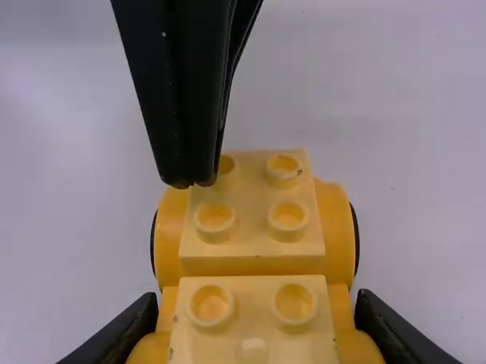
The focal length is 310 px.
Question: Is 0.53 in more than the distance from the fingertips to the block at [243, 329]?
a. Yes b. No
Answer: b

